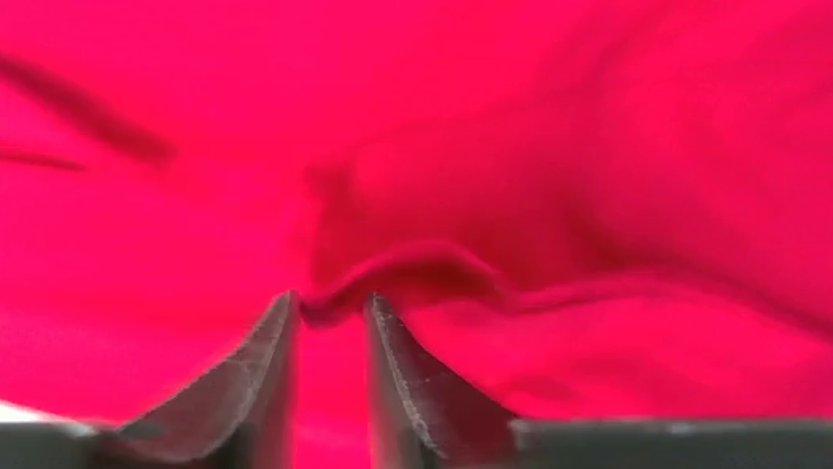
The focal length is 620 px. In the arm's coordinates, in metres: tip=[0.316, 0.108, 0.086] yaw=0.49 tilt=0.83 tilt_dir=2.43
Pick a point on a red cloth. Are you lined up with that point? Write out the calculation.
Red cloth: at (552, 123)
Where the gripper would land if lowered vertically: (408, 264)
Offset right in the picture: about 0.046 m
Offset up in the picture: about 0.047 m
Picture right, in the arm's axes = (cos(yaw), sin(yaw)) = (cos(0.49), sin(0.49)) = (0.882, 0.471)
Picture up, in the arm's axes = (-sin(yaw), cos(yaw)) = (-0.471, 0.882)
Move = offset right * picture right + offset up * picture up = 0.046 * (0.882, 0.471) + 0.047 * (-0.471, 0.882) = (0.018, 0.063) m
New position = tip + move = (0.316, 0.108) + (0.018, 0.063) = (0.334, 0.171) m
Distance to move = sqrt(0.018^2 + 0.063^2) = 0.066 m
Lined up (within 0.02 m)? 0.066 >= 0.02, so no
